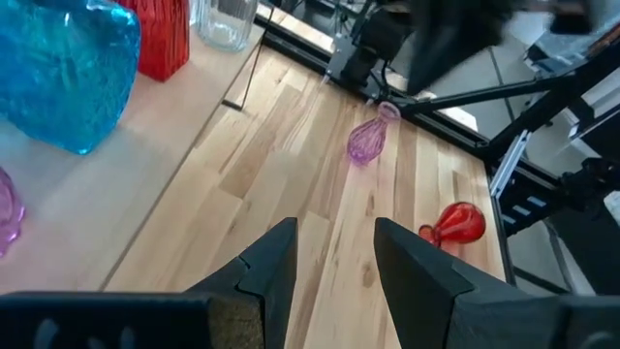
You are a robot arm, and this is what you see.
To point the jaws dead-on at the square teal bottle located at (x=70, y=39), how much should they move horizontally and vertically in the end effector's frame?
Move the gripper 136 mm to the left and 68 mm up.
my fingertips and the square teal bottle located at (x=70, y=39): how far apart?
It's 172 mm.
